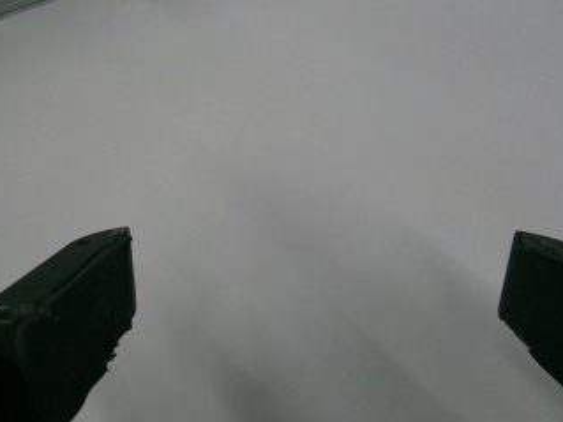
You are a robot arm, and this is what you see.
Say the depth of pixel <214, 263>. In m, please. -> 0.15 m.
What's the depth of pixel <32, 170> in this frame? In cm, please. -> 18 cm.
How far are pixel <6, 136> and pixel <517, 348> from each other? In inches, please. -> 10 in.
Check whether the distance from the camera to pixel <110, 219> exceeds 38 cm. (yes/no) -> No.
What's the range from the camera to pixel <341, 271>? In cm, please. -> 14 cm.
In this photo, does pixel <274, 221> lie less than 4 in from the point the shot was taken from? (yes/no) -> No.
